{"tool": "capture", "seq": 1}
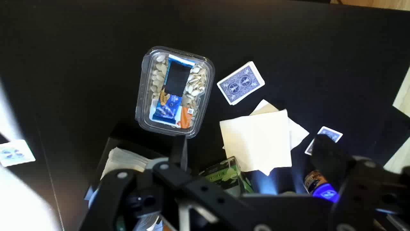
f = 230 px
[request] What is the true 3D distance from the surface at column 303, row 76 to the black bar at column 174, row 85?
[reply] 30.1cm
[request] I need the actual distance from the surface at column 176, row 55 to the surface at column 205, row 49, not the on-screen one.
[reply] 9.1cm
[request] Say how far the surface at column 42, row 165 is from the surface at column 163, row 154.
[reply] 33.4cm
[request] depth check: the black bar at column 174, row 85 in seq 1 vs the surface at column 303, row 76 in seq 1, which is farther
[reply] the surface at column 303, row 76 in seq 1
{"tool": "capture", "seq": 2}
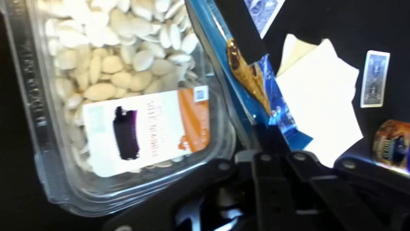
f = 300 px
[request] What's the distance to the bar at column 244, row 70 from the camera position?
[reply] 15.6cm
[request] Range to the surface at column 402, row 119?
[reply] 54.0cm
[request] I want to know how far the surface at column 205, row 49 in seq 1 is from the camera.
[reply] 51.6cm
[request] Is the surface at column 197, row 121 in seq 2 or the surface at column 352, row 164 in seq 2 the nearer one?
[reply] the surface at column 352, row 164 in seq 2
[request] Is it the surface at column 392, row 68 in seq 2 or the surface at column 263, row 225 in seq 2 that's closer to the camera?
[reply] the surface at column 263, row 225 in seq 2
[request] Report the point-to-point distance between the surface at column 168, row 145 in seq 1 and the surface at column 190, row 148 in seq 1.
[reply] 5.7cm
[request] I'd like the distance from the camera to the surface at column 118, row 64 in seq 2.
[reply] 21.7cm
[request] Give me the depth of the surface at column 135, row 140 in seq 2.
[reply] 20.3cm
